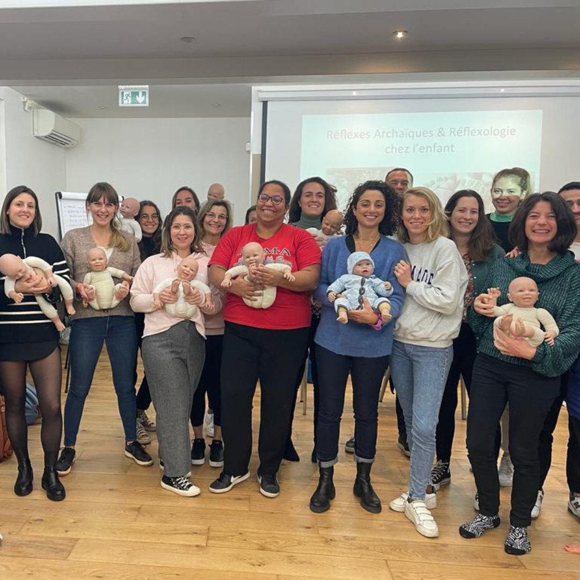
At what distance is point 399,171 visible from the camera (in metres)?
3.00

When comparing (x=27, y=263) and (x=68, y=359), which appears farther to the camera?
(x=68, y=359)

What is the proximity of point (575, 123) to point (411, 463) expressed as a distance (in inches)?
157

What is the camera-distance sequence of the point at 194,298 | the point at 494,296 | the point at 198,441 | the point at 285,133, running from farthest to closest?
the point at 285,133, the point at 198,441, the point at 194,298, the point at 494,296

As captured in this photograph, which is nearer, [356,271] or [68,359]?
[356,271]

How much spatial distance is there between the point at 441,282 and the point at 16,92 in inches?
240

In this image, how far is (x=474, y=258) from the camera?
230 centimetres

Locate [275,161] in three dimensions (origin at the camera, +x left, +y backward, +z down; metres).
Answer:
(0.16, -4.89, -1.40)

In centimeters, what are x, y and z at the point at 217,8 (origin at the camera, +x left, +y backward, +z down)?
(37, -229, -144)

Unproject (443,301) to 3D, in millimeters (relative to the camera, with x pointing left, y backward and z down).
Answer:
(-702, -2053, 53)

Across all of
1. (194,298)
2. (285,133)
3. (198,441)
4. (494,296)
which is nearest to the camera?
(494,296)

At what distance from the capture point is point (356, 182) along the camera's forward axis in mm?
4828

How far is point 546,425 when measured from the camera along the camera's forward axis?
2.21 metres

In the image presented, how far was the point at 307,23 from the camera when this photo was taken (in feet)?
8.08

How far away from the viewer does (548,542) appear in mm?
2135

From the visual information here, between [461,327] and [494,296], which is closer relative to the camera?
[494,296]

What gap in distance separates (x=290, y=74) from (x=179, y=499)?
2654 mm

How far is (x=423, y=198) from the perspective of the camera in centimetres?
214

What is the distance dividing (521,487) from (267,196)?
1.81 metres

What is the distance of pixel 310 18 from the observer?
7.91 feet

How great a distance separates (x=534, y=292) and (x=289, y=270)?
1.07 m

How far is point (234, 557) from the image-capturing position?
1931 mm

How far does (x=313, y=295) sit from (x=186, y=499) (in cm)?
127
